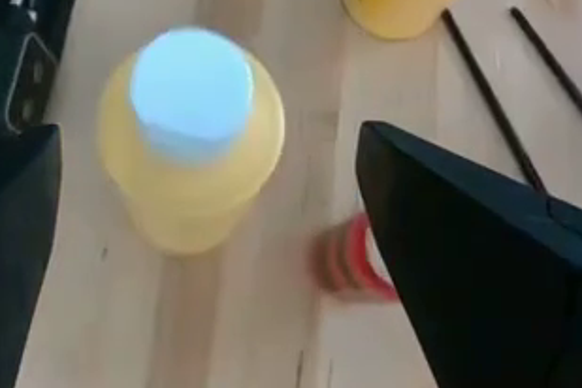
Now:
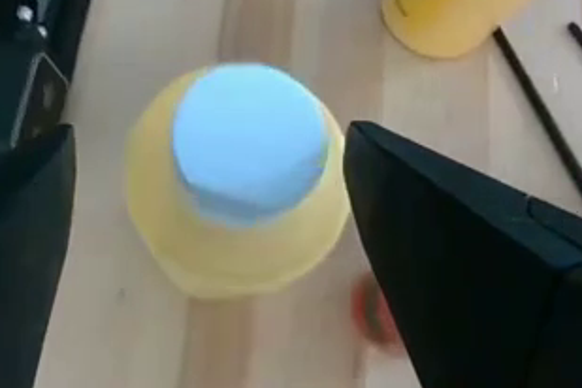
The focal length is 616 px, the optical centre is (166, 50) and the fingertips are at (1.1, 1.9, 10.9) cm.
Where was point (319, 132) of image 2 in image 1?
[249, 85]
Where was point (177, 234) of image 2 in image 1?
[141, 174]
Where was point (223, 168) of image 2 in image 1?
[173, 114]
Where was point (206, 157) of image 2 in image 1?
[160, 105]
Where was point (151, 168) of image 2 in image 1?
[120, 120]
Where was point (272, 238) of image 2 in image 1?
[216, 174]
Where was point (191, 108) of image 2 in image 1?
[146, 66]
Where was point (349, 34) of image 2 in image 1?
[313, 17]
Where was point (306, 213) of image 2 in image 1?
[244, 154]
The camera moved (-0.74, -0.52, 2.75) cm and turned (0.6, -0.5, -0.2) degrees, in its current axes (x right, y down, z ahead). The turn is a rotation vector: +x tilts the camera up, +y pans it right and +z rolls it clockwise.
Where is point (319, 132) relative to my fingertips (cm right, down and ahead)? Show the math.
Match in image 1: (249, 85)
Lens distortion: small
Corrected for the turn = (249, 85) rotated by (-0.6, 0.5, 0.2) degrees = (254, 92)
Shift in x = 254 - 319 = -65 px
Pixels from centre = 254 - 166 = 88 px
Depth = (focal length · move right - pixels from centre · move ahead) / shift = (616 · (-0.74) - 88 · 2.75) / (-65) = (-455.84 - 242) / (-65) = -697.84 / (-65) = 10.7 cm
Right of the camera = (x - centre x) · depth / focal length = (319 - 166) · 10.7 / 616 = 2.7 cm
Down from the camera = (y - centre y) · depth / focal length = (132 - 50) · 10.7 / 616 = 1.4 cm
Offset = (right, down, depth) - fingertips = (2.7, 1.4, 10.7) - (1.1, 1.9, 10.9) = (1.6, -0.5, -0.2) cm
Between the fingers? yes
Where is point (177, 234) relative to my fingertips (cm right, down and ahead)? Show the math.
Match in image 1: (141, 174)
Lens distortion: small
Corrected for the turn = (141, 174) rotated by (-0.6, 0.5, 0.2) degrees = (146, 181)
Shift in y = 181 - 234 = -53 px
Pixels from centre = 181 - 50 = 131 px
Depth = (focal length · move down - pixels from centre · move ahead) / shift = (616 · (-0.52) - 131 · 2.75) / (-53) = (-320.32 - 360.25) / (-53) = -680.57 / (-53) = 12.8 cm
Right of the camera = (x - centre x) · depth / focal length = (177 - 166) · 12.8 / 616 = 0.2 cm
Down from the camera = (y - centre y) · depth / focal length = (234 - 50) · 12.8 / 616 = 3.8 cm
Offset = (right, down, depth) - fingertips = (0.2, 3.8, 12.8) - (1.1, 1.9, 10.9) = (-0.9, 1.9, 1.9) cm
Between the fingers? no
